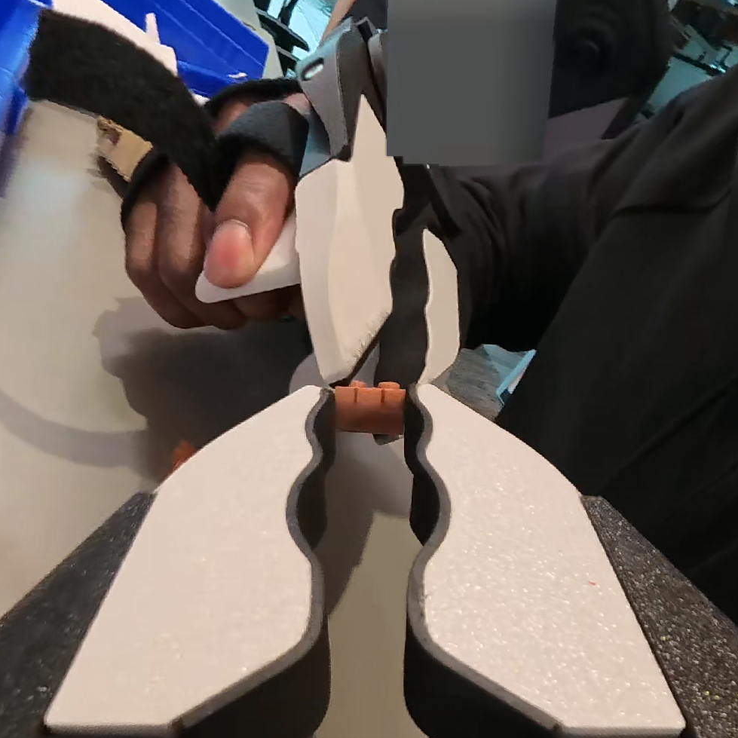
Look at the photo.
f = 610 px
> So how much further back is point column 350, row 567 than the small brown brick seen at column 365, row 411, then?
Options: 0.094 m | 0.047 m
0.094 m
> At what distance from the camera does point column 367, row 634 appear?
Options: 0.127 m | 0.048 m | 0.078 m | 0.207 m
0.207 m
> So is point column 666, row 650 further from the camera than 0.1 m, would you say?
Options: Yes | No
No
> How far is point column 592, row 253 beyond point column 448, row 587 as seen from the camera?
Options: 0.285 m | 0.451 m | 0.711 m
0.285 m
